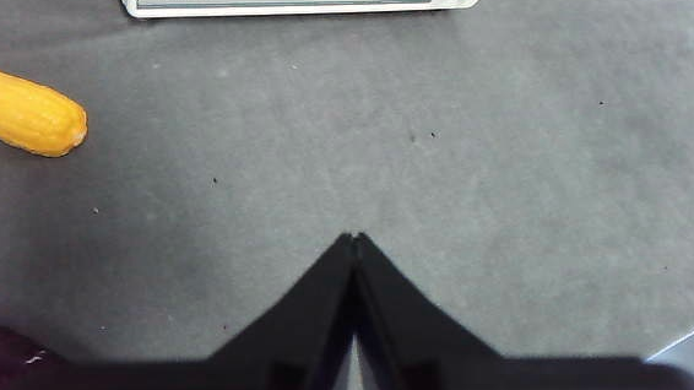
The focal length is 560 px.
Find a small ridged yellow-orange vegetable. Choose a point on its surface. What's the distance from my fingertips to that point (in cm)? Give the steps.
Where the fingertips would meet: pixel (356, 273), depth: about 12.3 cm
Small ridged yellow-orange vegetable: pixel (31, 117), depth: about 37.4 cm
Forward = object depth - fingertip depth = 37.4 - 12.3 = 25.1 cm
Right of the fingertips: about -21.5 cm
Down from the fingertips: about -4.4 cm
Distance = sqrt(forward^2 + right^2 + down^2) = sqrt(25.1^2 + (-21.5)^2 + (-4.4)^2) = 33.3 cm
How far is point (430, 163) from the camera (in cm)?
51.9
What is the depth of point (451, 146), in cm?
53.9
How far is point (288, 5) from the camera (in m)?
0.517
